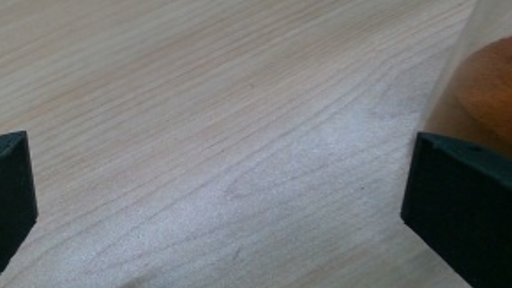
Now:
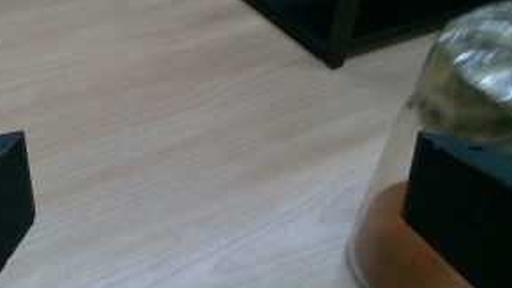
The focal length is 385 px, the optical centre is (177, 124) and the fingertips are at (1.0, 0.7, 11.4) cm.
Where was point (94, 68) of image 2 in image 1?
out of view
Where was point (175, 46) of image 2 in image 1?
out of view
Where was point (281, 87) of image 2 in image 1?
out of view
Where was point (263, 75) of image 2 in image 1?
out of view
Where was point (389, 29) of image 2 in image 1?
out of view
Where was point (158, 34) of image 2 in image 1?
out of view
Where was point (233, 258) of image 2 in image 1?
[251, 178]
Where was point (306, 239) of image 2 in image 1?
[351, 143]
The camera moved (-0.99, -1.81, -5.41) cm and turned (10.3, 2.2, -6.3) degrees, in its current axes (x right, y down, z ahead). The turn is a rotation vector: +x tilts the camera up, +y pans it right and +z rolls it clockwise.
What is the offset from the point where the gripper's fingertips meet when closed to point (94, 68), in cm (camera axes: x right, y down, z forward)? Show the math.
Match in image 1: out of view, so can't triangulate
Estimated depth: about 31.1 cm
Right of the camera = (x - centre x) * depth / focal length = (94 - 177) * 31.1 / 385 = -6.7 cm
Down from the camera = (y - centre y) * depth / focal length = (68 - 124) * 31.1 / 385 = -4.5 cm
Offset = (right, down, depth) - fingertips = (-6.7, -4.5, 31.1) - (1.0, 0.7, 11.4) = (-7.7, -5.2, 19.7) cm
Would closing now pinch that exact spot? no
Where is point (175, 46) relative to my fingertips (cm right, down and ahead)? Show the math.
Match in image 1: out of view, so can't triangulate
Estimated depth: about 32.7 cm
Right of the camera = (x - centre x) * depth / focal length = (175 - 177) * 32.7 / 385 = -0.2 cm
Down from the camera = (y - centre y) * depth / focal length = (46 - 124) * 32.7 / 385 = -6.6 cm
Offset = (right, down, depth) - fingertips = (-0.2, -6.6, 32.7) - (1.0, 0.7, 11.4) = (-1.2, -7.3, 21.3) cm
Would closing now pinch that exact spot? no
